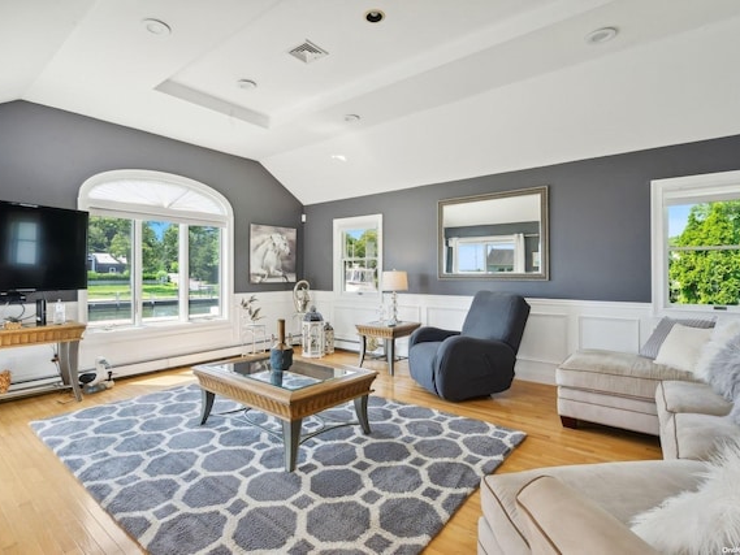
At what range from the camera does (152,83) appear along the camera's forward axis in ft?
11.2

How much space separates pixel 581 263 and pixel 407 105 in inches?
95.6

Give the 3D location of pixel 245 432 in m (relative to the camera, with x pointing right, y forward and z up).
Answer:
(-0.93, 2.90, -1.15)

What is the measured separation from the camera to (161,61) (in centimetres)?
306

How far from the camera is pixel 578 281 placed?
4.26 m

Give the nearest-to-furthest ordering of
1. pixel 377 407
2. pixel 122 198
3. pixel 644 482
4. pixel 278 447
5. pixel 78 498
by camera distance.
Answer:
pixel 644 482, pixel 78 498, pixel 278 447, pixel 377 407, pixel 122 198

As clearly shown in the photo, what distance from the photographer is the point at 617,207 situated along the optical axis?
4.04 m

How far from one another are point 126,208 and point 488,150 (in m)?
4.17

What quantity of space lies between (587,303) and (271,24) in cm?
386

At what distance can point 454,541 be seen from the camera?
5.95 feet

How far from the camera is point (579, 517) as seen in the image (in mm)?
894

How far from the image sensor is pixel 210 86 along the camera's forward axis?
3.73 meters

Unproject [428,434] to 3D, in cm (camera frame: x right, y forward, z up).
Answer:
(42, 292, -115)

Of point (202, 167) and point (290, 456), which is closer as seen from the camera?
point (290, 456)

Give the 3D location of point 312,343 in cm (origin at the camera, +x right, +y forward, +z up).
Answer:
(-83, 567, -96)

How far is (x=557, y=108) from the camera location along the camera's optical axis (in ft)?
12.3

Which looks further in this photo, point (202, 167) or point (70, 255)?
point (202, 167)

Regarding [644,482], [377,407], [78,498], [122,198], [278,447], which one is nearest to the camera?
[644,482]

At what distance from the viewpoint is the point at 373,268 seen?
19.5 ft

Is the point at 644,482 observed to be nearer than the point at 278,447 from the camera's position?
Yes

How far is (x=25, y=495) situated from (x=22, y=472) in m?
0.34

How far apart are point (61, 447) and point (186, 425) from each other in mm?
788

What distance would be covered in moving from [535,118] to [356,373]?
300 centimetres
